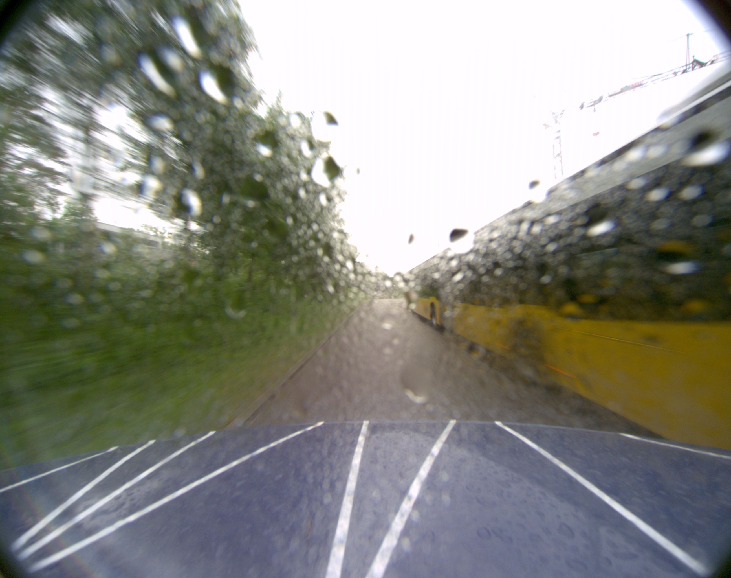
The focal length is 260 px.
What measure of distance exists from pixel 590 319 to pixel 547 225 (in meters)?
1.23

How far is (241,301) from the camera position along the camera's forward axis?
924 centimetres

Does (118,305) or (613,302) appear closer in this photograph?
(613,302)

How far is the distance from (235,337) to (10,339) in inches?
133

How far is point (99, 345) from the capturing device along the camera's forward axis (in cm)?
415

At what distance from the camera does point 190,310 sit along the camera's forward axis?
763 centimetres

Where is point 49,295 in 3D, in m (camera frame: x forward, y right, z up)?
(5.45, -6.75, -0.08)

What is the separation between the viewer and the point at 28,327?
4.33 metres

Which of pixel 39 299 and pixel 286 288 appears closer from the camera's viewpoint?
pixel 39 299

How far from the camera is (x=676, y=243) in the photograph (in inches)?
72.6

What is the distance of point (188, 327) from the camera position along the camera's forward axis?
719cm

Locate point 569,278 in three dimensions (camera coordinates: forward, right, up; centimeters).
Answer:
(583, 460, 30)

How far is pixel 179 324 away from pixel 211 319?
787 mm

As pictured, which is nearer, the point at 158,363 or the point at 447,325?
the point at 158,363

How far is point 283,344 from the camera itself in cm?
688

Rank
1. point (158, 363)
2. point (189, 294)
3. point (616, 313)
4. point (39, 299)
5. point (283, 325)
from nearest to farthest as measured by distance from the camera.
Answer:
1. point (616, 313)
2. point (158, 363)
3. point (39, 299)
4. point (189, 294)
5. point (283, 325)

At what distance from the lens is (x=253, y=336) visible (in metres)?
6.98

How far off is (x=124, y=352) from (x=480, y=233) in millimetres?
6671

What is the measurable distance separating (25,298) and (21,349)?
1859 millimetres

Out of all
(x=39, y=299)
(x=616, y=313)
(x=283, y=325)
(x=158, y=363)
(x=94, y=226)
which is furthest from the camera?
(x=94, y=226)

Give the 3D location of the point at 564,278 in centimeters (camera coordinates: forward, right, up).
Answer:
(621, 478, 32)

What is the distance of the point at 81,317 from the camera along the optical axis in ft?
17.1

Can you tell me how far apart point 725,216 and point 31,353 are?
9749mm
